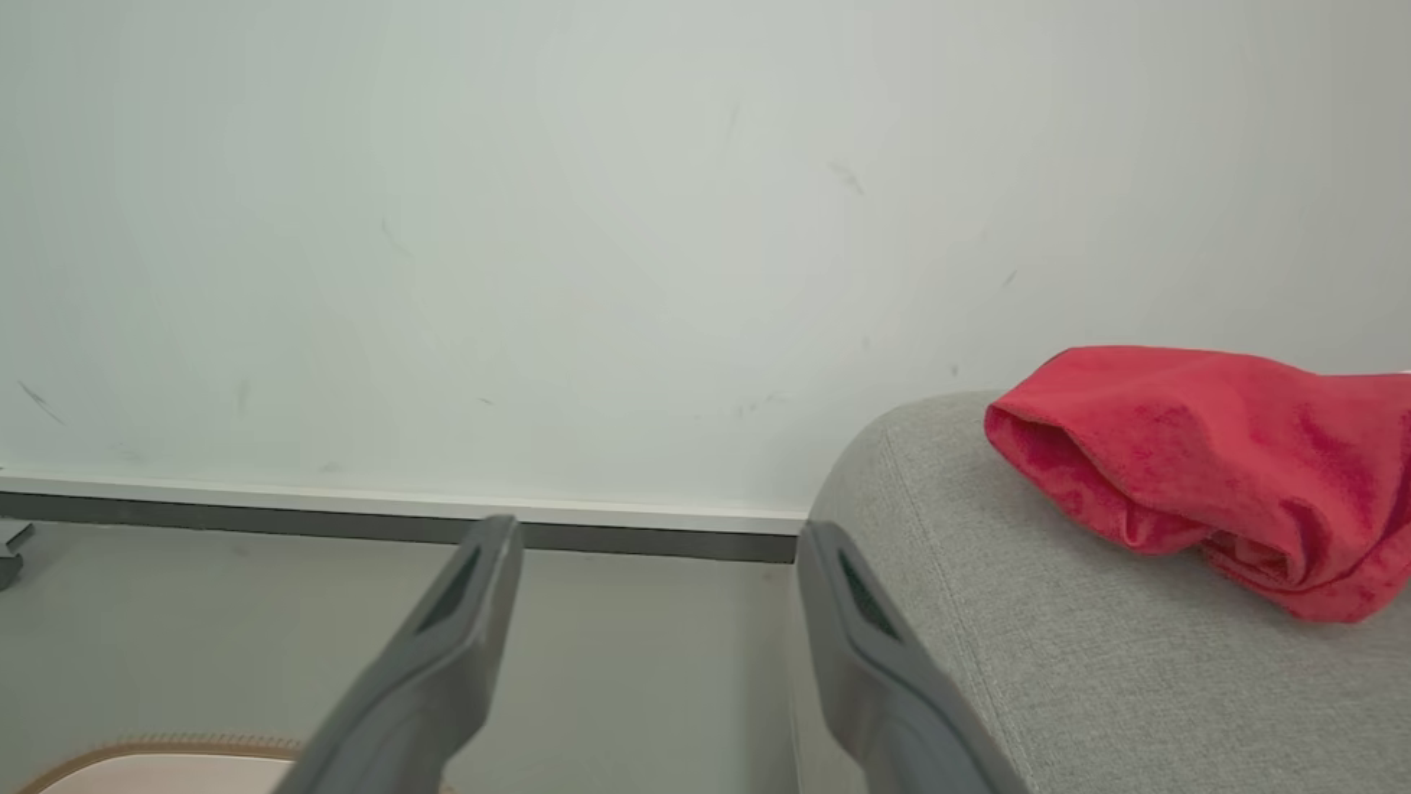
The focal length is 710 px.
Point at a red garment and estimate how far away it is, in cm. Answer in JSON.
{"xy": [1333, 478], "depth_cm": 23.8}
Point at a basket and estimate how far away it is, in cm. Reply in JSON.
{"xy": [166, 786], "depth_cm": 46.4}
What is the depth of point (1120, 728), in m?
0.239
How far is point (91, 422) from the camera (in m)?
0.818
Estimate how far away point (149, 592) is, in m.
0.794
